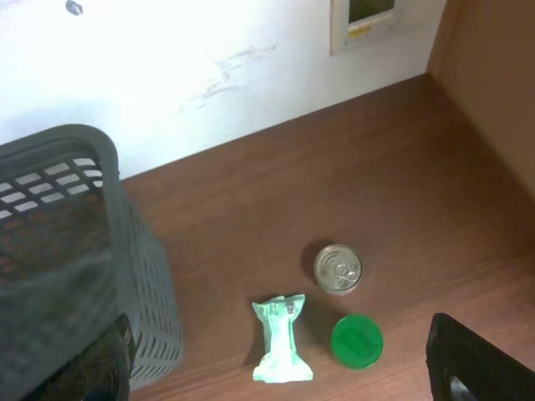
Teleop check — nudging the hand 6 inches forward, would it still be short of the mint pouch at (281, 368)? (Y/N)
Y.
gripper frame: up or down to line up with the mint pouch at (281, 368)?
Down.
